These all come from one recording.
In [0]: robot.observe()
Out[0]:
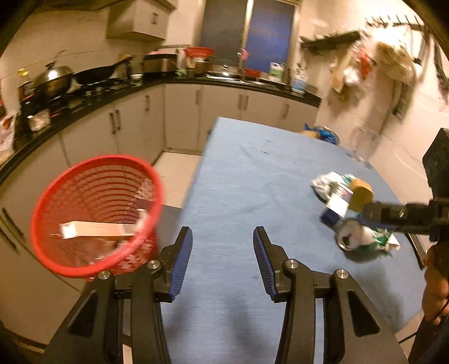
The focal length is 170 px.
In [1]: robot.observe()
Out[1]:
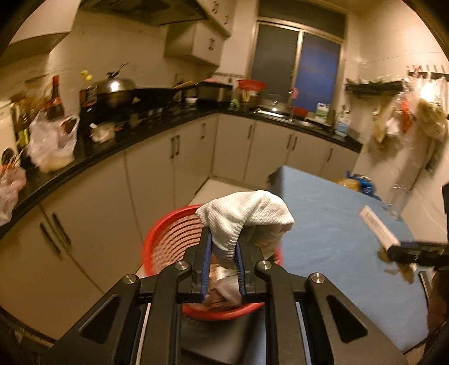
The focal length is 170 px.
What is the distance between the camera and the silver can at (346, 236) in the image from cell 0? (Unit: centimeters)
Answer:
21.9 cm
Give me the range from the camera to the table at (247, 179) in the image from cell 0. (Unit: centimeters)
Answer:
33.3 cm
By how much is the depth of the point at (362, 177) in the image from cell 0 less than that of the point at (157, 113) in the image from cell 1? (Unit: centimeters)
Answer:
48.1 cm
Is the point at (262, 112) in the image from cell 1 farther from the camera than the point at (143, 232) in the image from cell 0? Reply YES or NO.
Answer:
YES
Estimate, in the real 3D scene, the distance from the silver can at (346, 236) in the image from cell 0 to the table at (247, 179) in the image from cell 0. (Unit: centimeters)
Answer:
21.5 cm
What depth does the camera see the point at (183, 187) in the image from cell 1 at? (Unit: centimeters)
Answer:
126.3 cm
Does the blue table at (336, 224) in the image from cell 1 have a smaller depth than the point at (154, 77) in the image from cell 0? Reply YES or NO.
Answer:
YES
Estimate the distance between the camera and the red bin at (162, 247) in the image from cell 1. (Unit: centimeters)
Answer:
26.0 cm
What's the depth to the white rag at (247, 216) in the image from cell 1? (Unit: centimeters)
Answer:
10.7 cm
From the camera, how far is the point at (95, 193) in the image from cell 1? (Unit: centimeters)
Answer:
48.2 cm
